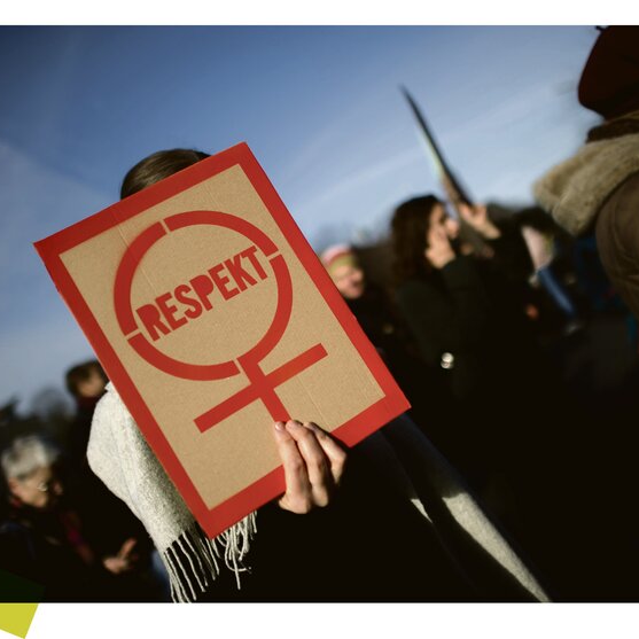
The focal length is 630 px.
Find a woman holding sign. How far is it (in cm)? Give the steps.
Pixel: (316, 511)
Edge pixels: (95, 411), (543, 597)
Size in the image = √((543 − 95)² + (597 − 411)²) = 485 px
Physical size ≈ 73.7 cm
Depth = focal length × physical size / size in the image = 630 × 73.7 / 485 = 95.7 cm
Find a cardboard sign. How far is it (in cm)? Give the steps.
Pixel: (218, 329)
Edge pixels: (135, 195), (283, 491)
Size in the image = √((283 − 135)² + (491 − 195)²) = 331 px
Physical size ≈ 42.8 cm
Depth = focal length × physical size / size in the image = 630 × 42.8 / 331 = 81.5 cm
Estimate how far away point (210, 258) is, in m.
0.828
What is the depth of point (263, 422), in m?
0.804
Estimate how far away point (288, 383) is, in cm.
81.5
